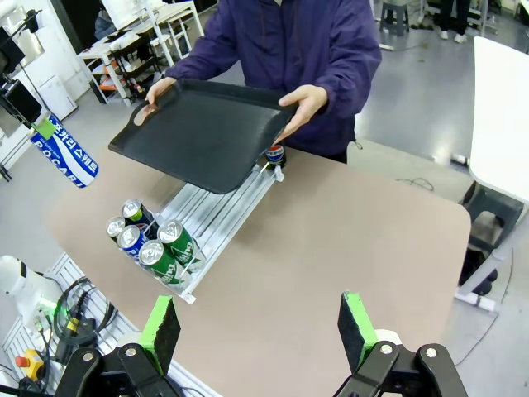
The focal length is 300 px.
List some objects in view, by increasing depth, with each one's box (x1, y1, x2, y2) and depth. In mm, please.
1. green soda can: [139, 240, 191, 289]; 511 mm
2. green soda can: [158, 220, 206, 273]; 531 mm
3. black soda can: [107, 217, 126, 242]; 596 mm
4. black soda can: [122, 199, 159, 240]; 606 mm
5. white table: [456, 37, 529, 301]; 670 mm
6. silver metal rack: [2, 254, 220, 397]; 701 mm
7. silver metal rack: [155, 163, 284, 304]; 708 mm
8. gray stool: [461, 182, 524, 253]; 1163 mm
9. white table: [78, 1, 203, 106]; 2554 mm
10. gray stool: [379, 0, 409, 36]; 3007 mm

